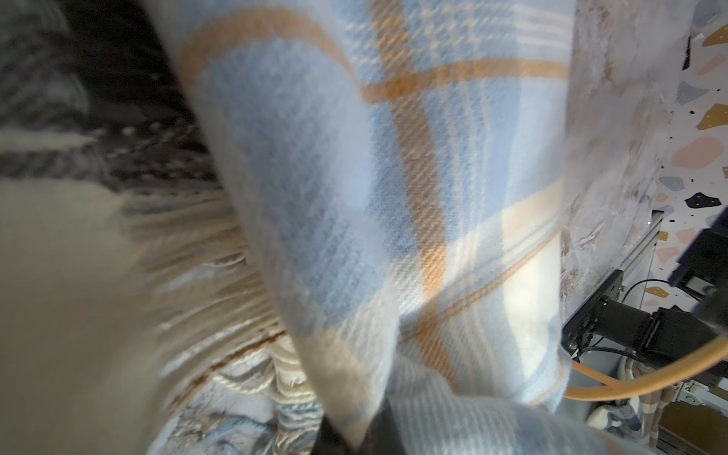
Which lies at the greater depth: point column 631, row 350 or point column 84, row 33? I'd go with point column 631, row 350.
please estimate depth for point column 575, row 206 Somewhere near 0.330 metres.
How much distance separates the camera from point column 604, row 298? 0.446 metres.
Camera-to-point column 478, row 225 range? That's 0.110 metres.
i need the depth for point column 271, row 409 0.168 metres from the camera.
